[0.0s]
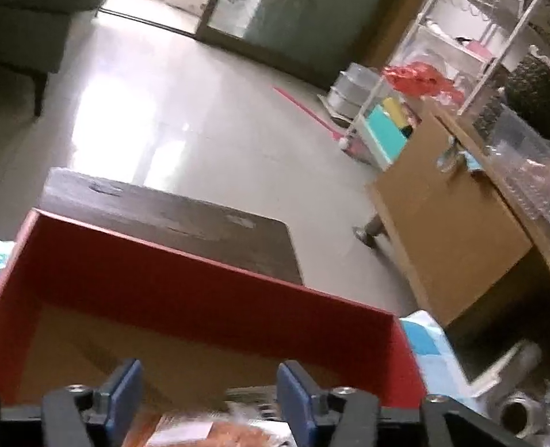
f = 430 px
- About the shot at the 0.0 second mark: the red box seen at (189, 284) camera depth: 27.4 cm
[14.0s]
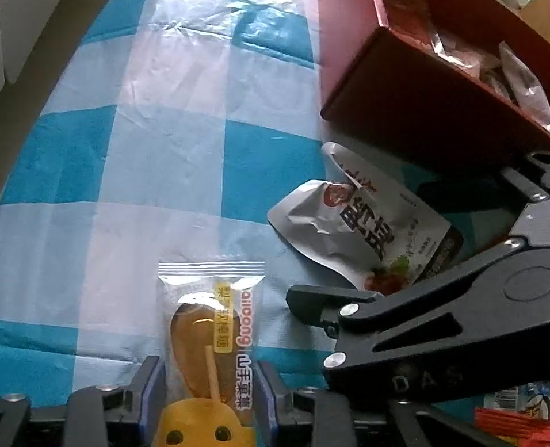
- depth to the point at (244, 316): 15.4 cm
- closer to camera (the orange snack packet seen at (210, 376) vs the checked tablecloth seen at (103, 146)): The orange snack packet
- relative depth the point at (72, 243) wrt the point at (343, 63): -4.6 cm
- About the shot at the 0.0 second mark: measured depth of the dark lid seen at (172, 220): 41.7 cm
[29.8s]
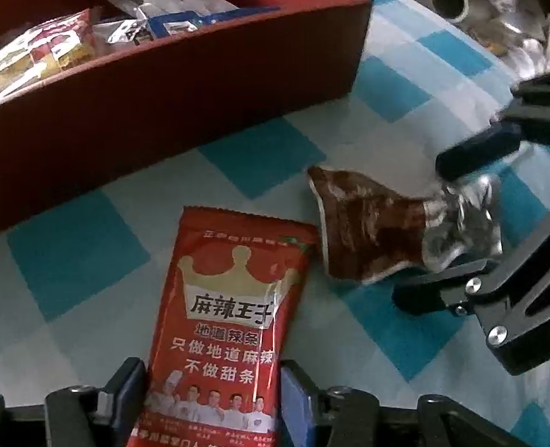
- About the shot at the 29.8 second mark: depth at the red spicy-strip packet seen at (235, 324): 15.5 cm
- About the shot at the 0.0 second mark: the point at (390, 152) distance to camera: 118.5 cm
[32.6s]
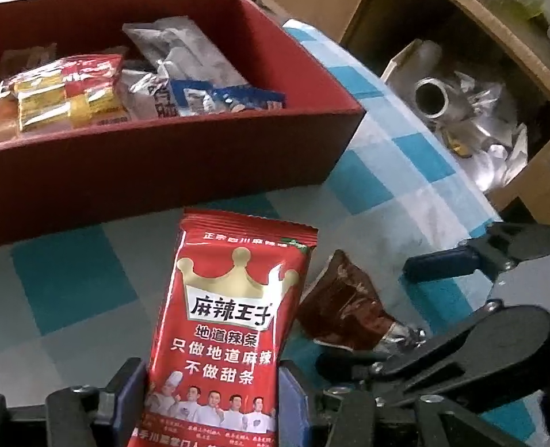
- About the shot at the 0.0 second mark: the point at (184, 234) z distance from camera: 41.3 cm
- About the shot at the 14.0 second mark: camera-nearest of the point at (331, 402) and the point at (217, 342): The point at (331, 402)
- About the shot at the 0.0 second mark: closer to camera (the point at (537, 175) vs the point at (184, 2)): The point at (537, 175)
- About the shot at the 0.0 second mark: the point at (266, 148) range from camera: 120.6 cm
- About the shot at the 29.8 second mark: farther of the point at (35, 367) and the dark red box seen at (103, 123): The dark red box seen at (103, 123)
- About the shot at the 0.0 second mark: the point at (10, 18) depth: 62.7 cm
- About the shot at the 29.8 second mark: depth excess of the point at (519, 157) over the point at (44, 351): 11.2 cm
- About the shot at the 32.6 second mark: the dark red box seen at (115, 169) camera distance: 20.3 cm
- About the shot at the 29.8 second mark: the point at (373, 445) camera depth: 7.5 cm
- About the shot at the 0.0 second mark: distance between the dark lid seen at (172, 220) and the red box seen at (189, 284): 15.6 cm
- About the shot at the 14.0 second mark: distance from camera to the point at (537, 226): 13.8 cm
